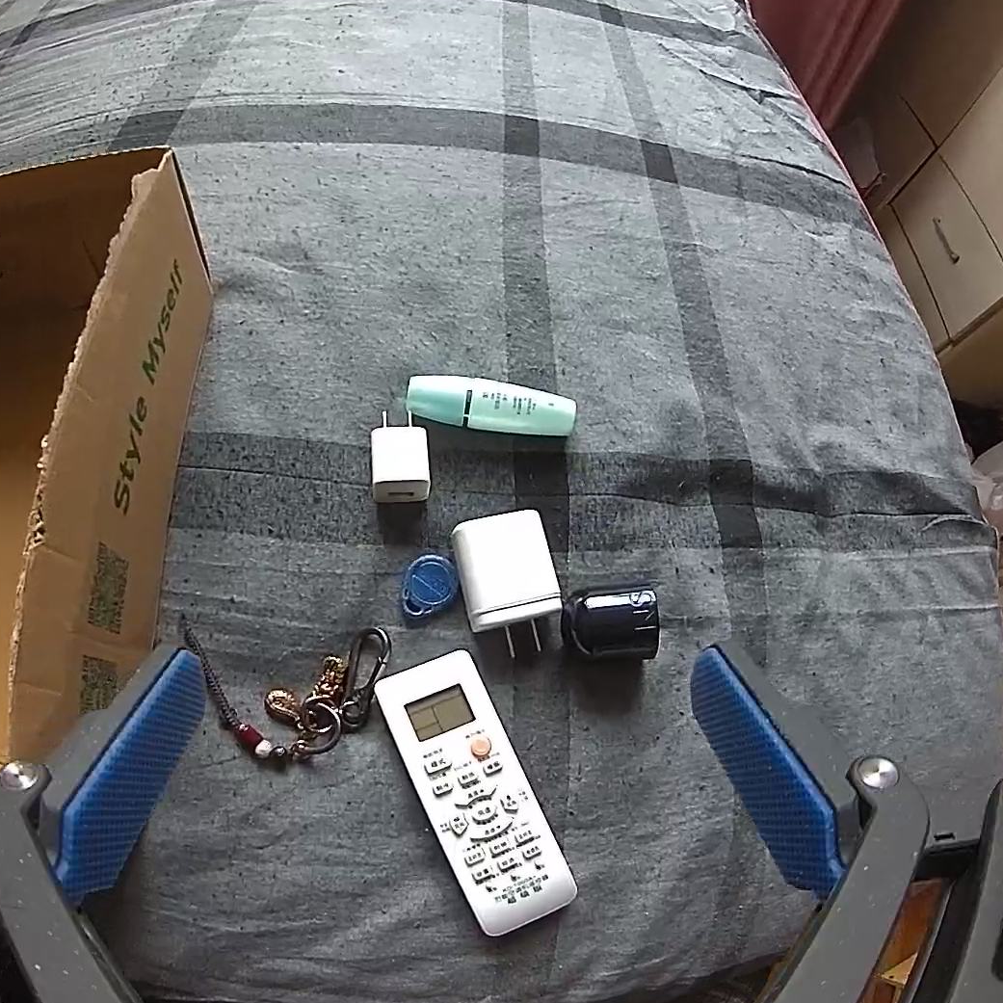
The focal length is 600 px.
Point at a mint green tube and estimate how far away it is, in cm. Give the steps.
Location: (455, 401)
Endpoints: (408, 393), (576, 417)
Size in the image = √((576 - 408)² + (417 - 393)²) = 170 px
Actual size ≈ 8.8 cm
Depth = focal length × actual size / size in the image = 600 × 8.8 / 170 = 31.1 cm
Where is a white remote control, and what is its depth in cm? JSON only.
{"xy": [461, 761], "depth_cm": 24.5}
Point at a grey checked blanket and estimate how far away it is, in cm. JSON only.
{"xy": [455, 148], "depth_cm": 40.2}
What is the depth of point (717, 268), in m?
0.38
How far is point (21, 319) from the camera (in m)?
0.31
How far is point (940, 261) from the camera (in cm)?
82.4
